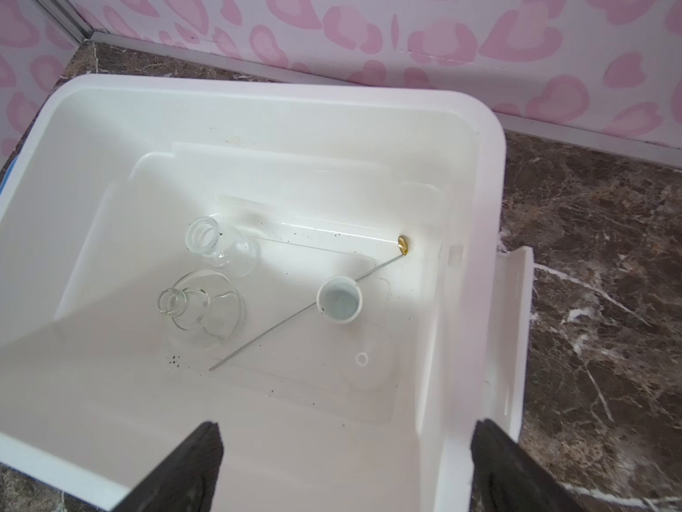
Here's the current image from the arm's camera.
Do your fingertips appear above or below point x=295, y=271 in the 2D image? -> below
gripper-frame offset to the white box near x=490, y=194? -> right 7.6 cm, up 5.1 cm and forward 8.8 cm
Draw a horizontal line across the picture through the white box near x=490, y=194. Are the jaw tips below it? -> yes
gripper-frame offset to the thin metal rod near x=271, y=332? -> left 7.6 cm, down 12.0 cm and forward 20.2 cm
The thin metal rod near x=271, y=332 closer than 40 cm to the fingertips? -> yes
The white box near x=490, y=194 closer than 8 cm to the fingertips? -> no
